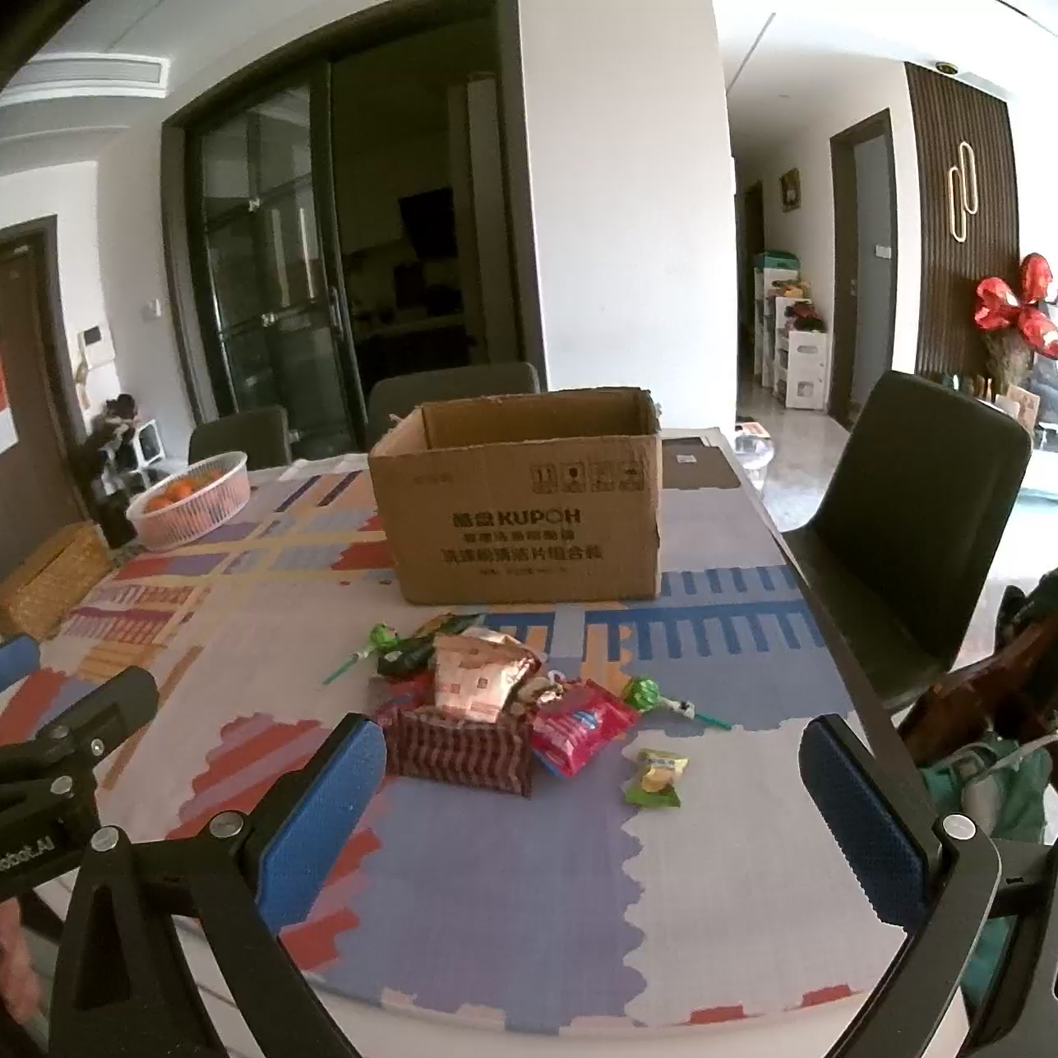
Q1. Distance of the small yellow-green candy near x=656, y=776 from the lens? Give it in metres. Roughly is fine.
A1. 0.27

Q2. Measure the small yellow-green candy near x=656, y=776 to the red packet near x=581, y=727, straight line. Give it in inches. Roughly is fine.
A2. 2

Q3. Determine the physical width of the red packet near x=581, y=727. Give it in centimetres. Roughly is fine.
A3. 4

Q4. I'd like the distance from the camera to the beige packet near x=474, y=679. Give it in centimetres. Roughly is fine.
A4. 31

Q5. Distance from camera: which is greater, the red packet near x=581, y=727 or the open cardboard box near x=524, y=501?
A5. open cardboard box

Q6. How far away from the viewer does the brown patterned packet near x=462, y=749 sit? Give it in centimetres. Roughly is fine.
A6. 28

